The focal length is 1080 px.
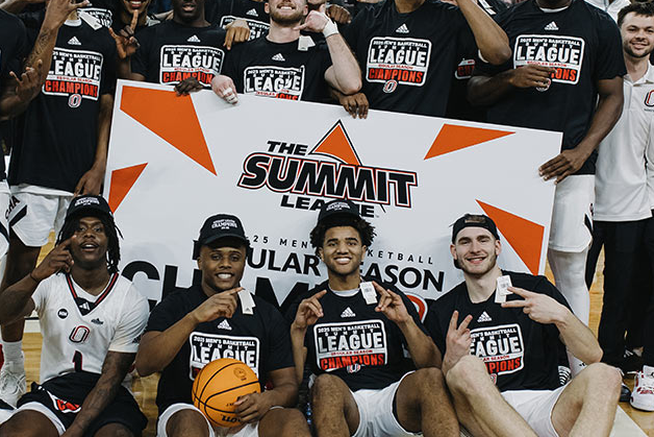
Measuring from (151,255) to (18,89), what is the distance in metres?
1.14

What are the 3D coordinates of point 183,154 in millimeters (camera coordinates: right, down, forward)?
(-746, -330, 5576)

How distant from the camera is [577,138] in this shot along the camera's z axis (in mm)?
5502

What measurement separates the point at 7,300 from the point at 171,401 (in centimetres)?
86

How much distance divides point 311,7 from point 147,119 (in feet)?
3.43

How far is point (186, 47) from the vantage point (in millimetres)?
5713

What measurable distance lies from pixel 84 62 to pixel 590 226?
2.70m

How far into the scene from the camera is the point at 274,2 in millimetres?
5398

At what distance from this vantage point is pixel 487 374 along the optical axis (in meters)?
4.49

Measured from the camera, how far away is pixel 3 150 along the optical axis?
202 inches

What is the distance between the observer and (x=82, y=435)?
4.59 m

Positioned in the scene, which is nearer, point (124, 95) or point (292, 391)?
point (292, 391)

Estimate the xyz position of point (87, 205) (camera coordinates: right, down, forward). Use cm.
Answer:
(-107, -5, 476)

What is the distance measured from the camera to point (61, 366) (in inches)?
188

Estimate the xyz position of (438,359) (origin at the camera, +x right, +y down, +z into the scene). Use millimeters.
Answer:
(480, 605, 4750)

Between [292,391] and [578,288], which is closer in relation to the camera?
[292,391]

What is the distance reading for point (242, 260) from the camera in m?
4.80

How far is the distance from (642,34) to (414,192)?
1.51 meters

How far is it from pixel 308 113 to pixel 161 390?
1634 millimetres

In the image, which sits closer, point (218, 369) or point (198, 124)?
point (218, 369)

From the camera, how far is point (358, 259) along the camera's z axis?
4954 mm
